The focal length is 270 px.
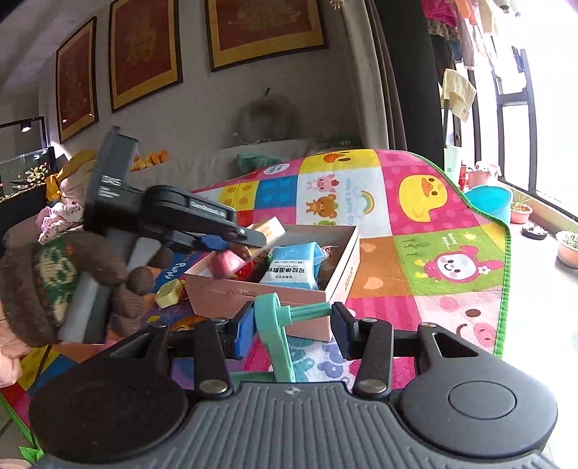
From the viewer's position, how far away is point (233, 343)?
0.10m

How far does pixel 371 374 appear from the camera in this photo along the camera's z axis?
61 millimetres

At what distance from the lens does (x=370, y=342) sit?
3.18 inches

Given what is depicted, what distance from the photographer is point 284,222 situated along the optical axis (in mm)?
584

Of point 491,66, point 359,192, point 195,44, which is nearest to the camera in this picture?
point 359,192

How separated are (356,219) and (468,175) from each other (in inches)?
108.56

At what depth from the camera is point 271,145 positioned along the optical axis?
4.033 ft

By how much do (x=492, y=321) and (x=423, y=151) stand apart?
92.4 cm

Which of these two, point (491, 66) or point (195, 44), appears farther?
point (491, 66)

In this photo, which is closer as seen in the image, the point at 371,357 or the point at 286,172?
the point at 371,357

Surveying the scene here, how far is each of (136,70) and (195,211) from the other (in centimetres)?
194.8

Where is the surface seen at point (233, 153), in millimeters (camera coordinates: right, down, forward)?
(-302, -456, 1269)

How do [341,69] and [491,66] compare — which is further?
[491,66]

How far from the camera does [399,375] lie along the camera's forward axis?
222 millimetres

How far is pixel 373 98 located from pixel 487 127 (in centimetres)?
270.4

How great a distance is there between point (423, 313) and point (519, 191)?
9.037 feet

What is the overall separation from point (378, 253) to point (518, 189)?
2725 millimetres

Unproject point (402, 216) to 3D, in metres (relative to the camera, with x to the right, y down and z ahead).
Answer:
(0.230, -0.060, 0.538)

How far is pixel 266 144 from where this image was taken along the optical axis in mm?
1239

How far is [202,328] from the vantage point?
0.285 ft

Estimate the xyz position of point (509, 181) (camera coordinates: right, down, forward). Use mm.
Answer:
(2350, -689, 2197)

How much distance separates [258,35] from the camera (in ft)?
3.85

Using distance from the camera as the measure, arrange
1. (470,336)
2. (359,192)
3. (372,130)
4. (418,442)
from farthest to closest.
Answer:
(372,130) → (359,192) → (470,336) → (418,442)
